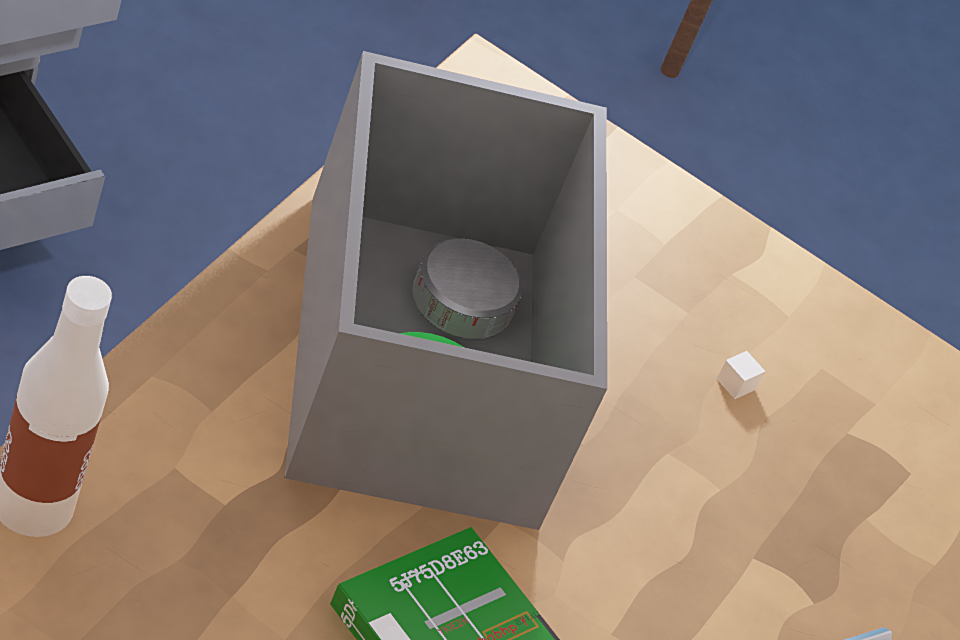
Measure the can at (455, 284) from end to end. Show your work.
Real span ≈ 8.3 cm
Opposite edges: (418, 269), (515, 308)
Span in pixels = √((515 - 418)² + (308 - 269)²) = 105 px
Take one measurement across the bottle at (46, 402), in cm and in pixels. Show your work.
Real span ≈ 5.8 cm
Opposite edges: (17, 395), (100, 416)
Span in pixels = √((100 - 17)² + (416 - 395)²) = 86 px
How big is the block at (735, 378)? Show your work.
Real span ≈ 3.4 cm
Opposite edges: (725, 388), (755, 361)
Span in pixels = √((755 - 725)² + (388 - 361)²) = 40 px
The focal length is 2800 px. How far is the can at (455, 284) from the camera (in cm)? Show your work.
Distance from the camera = focal length · real span / span in pixels = 2800 · 8.3 / 105 = 221.3 cm
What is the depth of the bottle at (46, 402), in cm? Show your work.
Distance from the camera = focal length · real span / span in pixels = 2800 · 5.8 / 86 = 188.8 cm
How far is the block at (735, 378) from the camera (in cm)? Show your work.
Distance from the camera = focal length · real span / span in pixels = 2800 · 3.4 / 40 = 238.0 cm
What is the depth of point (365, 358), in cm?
200.7
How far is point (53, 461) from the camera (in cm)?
194.5
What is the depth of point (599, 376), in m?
2.029
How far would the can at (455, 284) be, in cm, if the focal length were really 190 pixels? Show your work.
Distance from the camera = focal length · real span / span in pixels = 190 · 8.3 / 105 = 15.0 cm
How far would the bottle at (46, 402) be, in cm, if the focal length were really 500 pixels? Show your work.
Distance from the camera = focal length · real span / span in pixels = 500 · 5.8 / 86 = 33.7 cm
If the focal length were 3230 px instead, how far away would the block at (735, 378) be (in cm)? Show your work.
Distance from the camera = focal length · real span / span in pixels = 3230 · 3.4 / 40 = 274.6 cm
